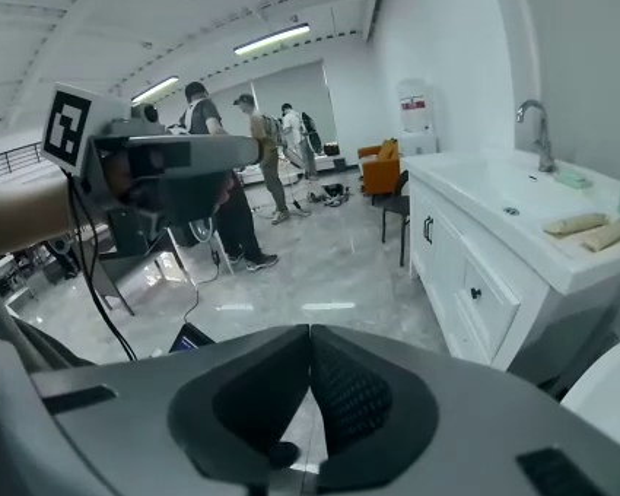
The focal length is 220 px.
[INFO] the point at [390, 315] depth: 1.23 meters.
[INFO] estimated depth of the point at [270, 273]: 1.86 meters.
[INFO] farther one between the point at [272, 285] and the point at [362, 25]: The point at [362, 25].
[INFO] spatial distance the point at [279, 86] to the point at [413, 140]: 3.58 meters.
